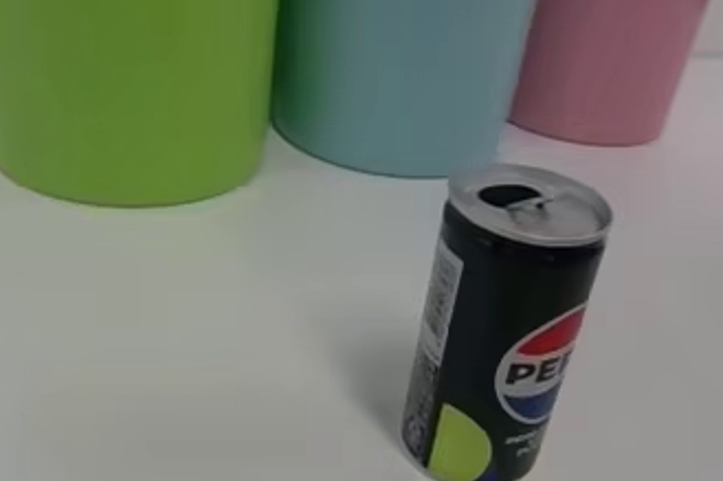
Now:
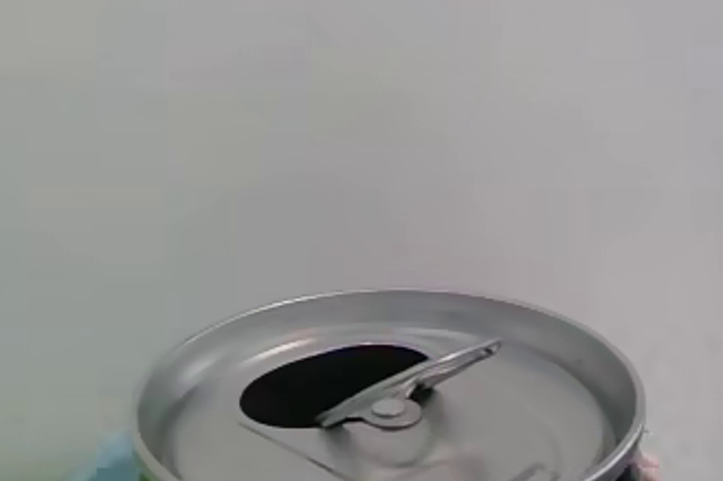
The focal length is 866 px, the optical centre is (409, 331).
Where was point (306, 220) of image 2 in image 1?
out of view
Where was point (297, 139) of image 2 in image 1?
out of view
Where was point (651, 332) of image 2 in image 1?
out of view
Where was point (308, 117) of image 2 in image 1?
out of view
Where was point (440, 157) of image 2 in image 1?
out of view
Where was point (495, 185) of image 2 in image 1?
out of view
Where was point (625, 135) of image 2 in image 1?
out of view
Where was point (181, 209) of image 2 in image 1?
out of view
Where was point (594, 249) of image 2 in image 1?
out of view
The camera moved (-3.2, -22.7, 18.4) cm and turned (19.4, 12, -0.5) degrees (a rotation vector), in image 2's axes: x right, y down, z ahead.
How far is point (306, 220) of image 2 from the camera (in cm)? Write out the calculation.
Match in image 1: out of view, so can't triangulate
Estimated depth ≈ 41.3 cm
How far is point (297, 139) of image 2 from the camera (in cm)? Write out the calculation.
Match in image 1: out of view, so can't triangulate
Estimated depth ≈ 39.6 cm
